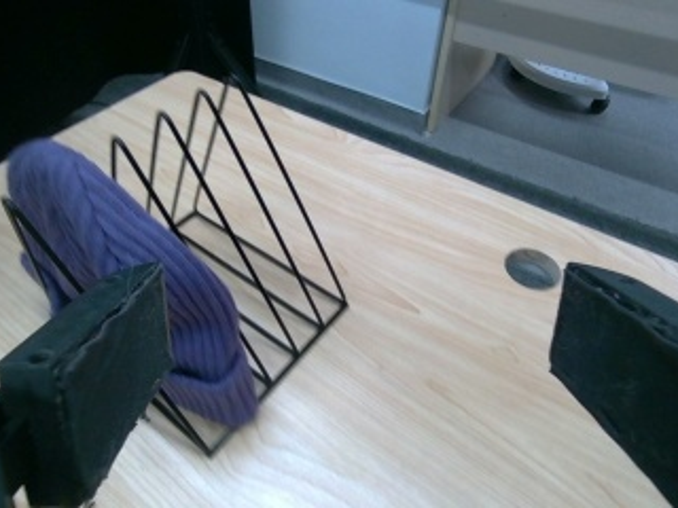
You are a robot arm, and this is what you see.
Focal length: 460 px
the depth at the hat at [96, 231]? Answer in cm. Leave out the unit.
21.8
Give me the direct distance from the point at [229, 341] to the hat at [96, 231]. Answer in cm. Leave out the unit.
9.7
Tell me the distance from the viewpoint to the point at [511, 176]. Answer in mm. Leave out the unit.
1419
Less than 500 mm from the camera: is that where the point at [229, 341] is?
yep
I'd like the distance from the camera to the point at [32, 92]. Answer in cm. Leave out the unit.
137.5
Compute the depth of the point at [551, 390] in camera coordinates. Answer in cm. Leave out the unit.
34.4
